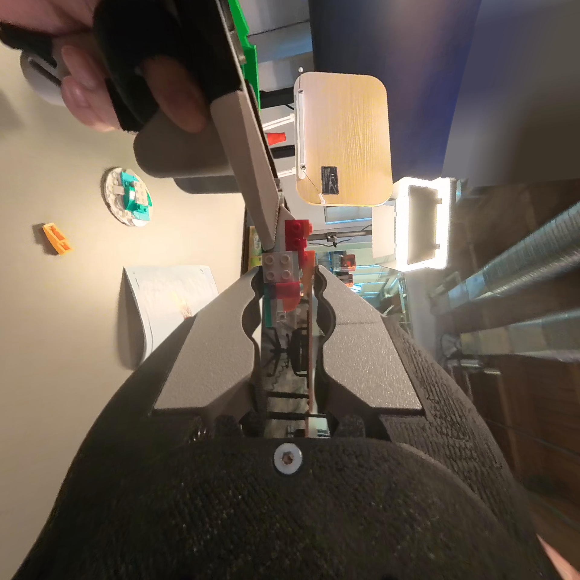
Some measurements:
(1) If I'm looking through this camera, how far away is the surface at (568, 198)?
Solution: Depth: 2.43 m.
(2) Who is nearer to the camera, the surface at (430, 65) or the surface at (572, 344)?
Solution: It looks like the surface at (430, 65) is nearer.
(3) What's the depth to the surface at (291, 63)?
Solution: 2.23 m from the camera.
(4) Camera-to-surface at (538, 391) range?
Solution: The depth is 3.12 m.
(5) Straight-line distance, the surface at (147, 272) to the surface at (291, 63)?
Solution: Best guess: 2.83 m.
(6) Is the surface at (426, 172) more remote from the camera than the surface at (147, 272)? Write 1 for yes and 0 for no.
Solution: 1
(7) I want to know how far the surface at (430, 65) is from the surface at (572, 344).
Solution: It comes to 2.36 m.
